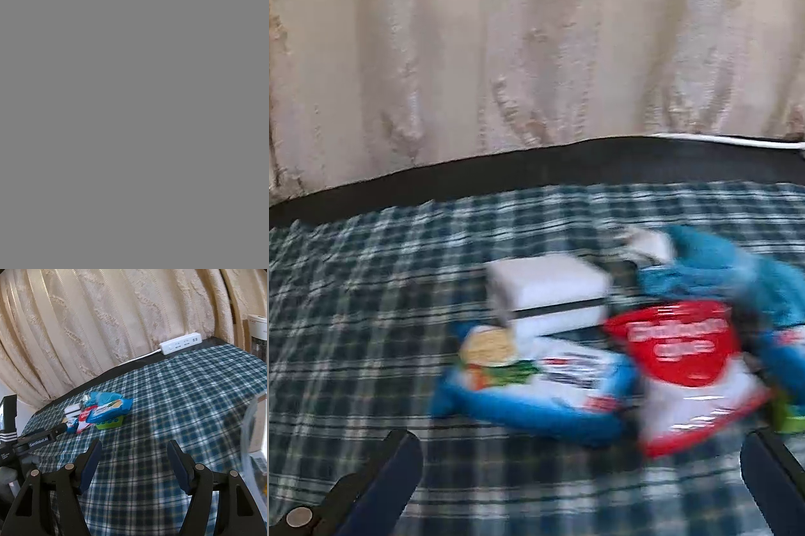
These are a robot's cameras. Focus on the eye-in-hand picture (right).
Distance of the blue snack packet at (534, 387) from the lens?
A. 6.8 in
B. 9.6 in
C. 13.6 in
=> A.
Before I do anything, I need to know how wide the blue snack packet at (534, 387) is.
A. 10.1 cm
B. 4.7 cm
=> B.
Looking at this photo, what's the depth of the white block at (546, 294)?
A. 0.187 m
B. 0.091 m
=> A.
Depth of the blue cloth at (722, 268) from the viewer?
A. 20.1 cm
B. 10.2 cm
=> A.
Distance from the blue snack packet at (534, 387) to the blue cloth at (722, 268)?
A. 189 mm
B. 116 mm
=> B.
